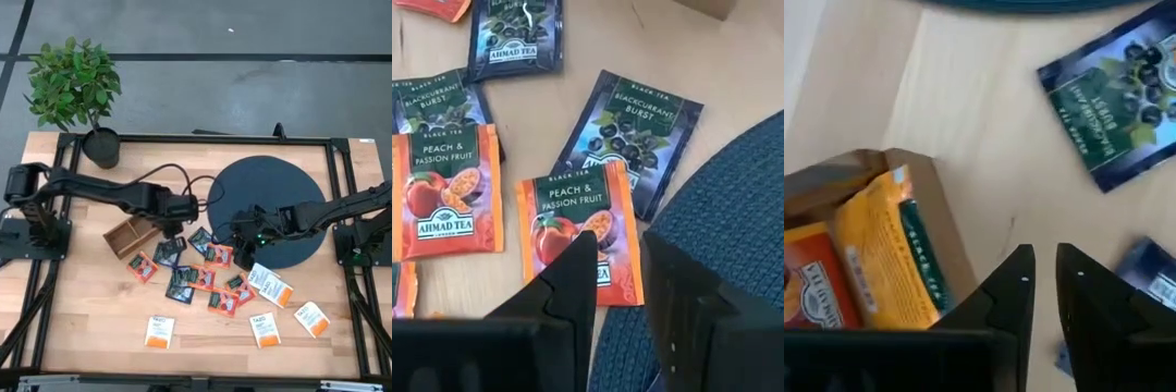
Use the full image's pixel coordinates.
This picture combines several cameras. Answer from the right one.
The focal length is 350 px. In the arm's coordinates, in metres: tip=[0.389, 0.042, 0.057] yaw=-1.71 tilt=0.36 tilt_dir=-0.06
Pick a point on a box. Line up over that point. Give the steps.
Box: pixel (921, 206)
Spot straight below the gripper: (1028, 241)
Gap right in the image ≈ -0.041 m
Gap up in the image ≈ 0.018 m
Image right, in the arm's axes = (cos(yaw), sin(yaw)) = (cos(-1.71), sin(-1.71)) = (-0.139, -0.990)
Image up, in the arm's axes = (-sin(yaw), cos(yaw)) = (0.990, -0.139)
Move = gap right × image right + gap up × image up = -0.041 × (-0.139, -0.990) + 0.018 × (0.990, -0.139) = (0.024, 0.038) m
Target = tip + move = (0.389, 0.042) + (0.024, 0.038) = (0.413, 0.080) m
Length of the move = √(0.024² + 0.038²) = 0.045 m
Lined up to begin with (within 0.02 m)? 0.045 ≥ 0.02, so no
